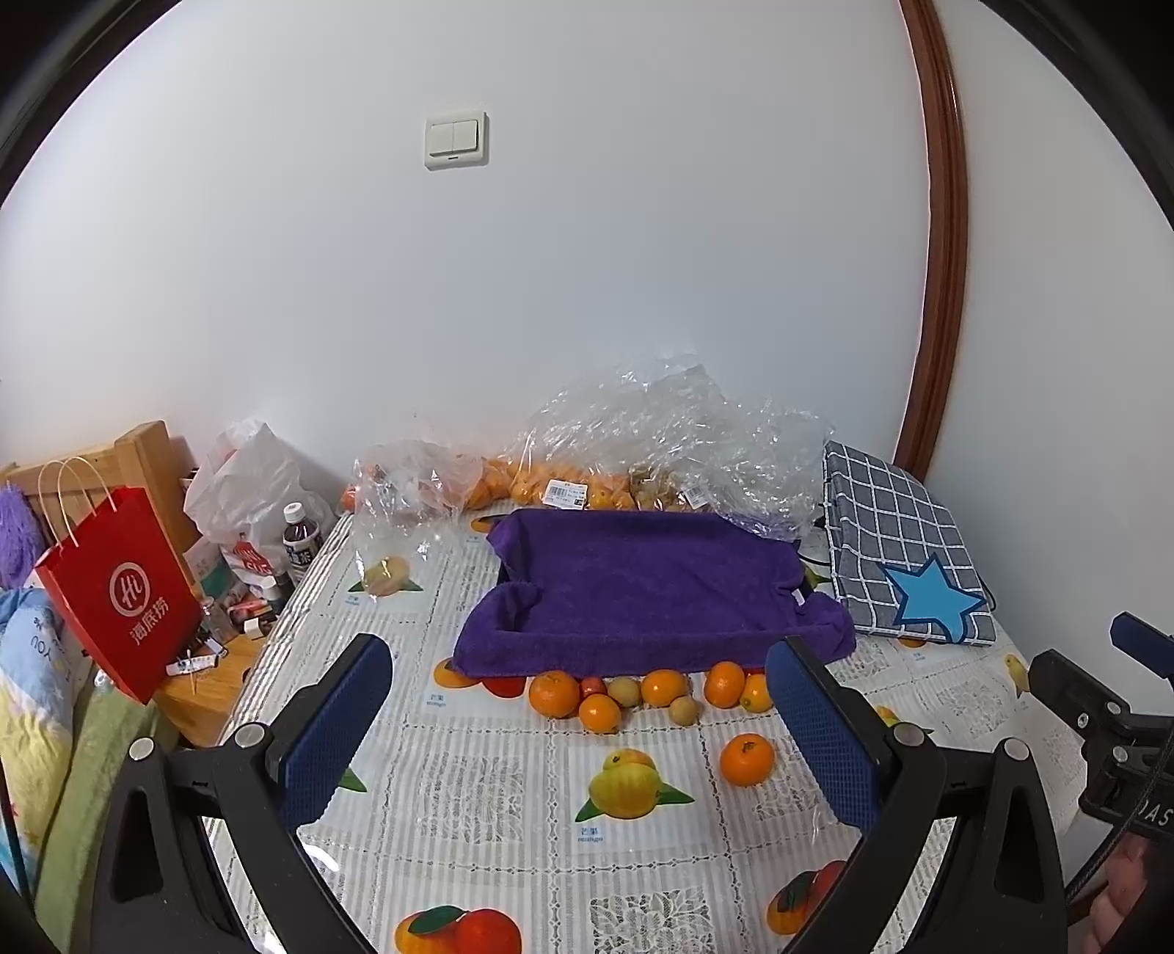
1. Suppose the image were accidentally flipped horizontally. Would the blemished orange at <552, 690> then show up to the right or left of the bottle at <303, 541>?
Left
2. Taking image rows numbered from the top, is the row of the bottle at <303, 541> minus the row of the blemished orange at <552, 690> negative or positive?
Negative
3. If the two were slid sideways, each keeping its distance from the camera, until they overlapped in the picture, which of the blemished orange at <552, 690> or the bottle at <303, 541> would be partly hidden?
The bottle
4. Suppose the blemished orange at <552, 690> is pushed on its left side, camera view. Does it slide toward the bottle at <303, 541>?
No
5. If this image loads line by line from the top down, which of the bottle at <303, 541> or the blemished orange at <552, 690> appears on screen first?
The bottle
